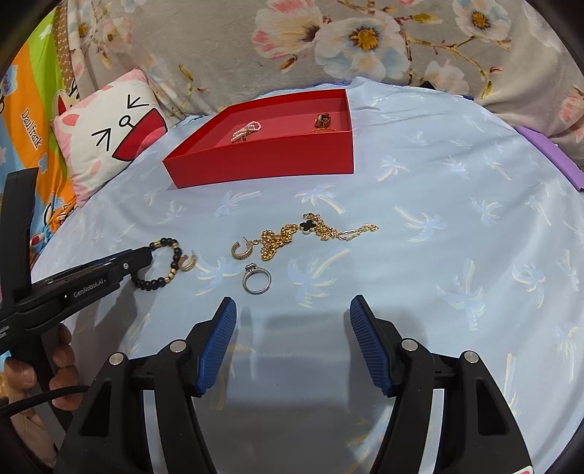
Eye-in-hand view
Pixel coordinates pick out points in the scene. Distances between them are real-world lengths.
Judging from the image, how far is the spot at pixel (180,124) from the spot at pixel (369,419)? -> 785 millimetres
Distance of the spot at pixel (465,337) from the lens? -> 98 millimetres
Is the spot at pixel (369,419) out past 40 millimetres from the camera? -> yep
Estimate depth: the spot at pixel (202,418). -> 96 millimetres
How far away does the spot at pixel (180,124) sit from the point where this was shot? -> 574 millimetres
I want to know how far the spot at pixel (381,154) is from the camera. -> 246 millimetres
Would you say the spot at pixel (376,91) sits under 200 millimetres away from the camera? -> nope
